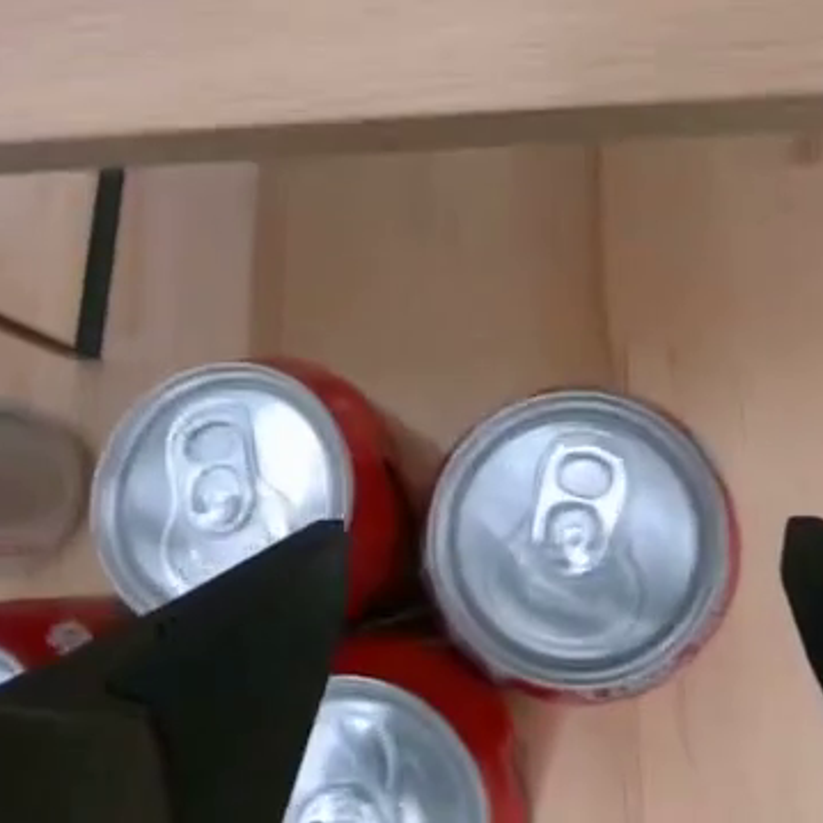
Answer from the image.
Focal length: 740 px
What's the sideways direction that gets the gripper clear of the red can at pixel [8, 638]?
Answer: right
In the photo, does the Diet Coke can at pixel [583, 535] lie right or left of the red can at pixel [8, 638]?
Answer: right
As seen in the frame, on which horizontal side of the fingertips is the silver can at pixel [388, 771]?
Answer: left
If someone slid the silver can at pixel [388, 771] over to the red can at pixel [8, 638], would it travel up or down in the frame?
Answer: up
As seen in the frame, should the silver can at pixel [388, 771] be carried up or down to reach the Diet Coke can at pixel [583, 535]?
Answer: up
